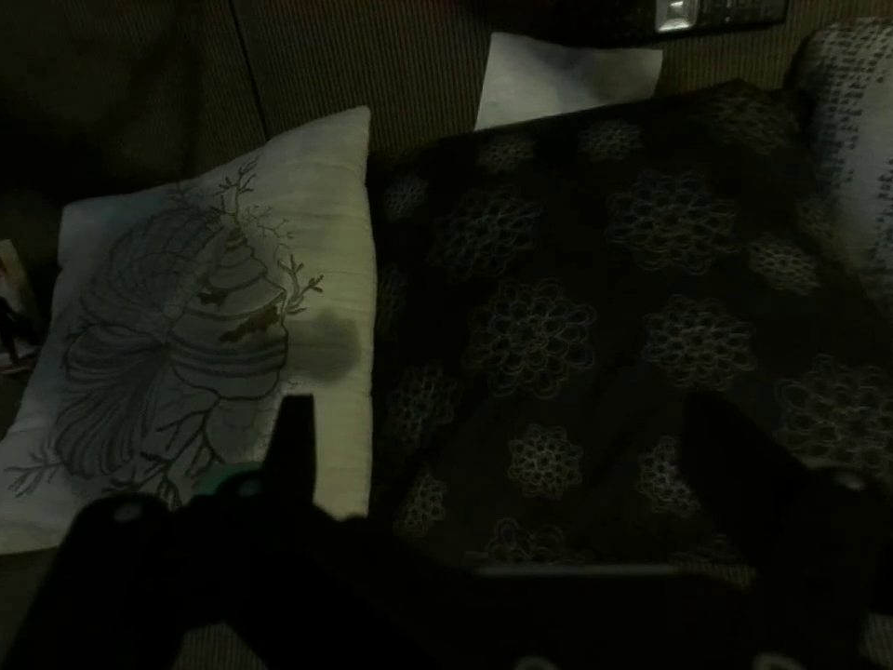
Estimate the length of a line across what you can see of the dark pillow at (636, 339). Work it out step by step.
Physical size ≈ 37.2 cm
Endpoints: (374, 390), (863, 296)
Size in pixels = √((863 - 374)² + (390 - 296)²) = 498 px
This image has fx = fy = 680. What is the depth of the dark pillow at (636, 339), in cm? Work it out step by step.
Distance = focal length × physical size / size in pixels = 680 × 37.2 / 498 = 50.8 cm
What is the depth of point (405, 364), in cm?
57.1
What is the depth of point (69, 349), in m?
0.694
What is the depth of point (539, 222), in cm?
57.1
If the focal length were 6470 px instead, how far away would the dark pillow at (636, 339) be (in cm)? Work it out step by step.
Distance = focal length × physical size / size in pixels = 6470 × 37.2 / 498 = 483.3 cm
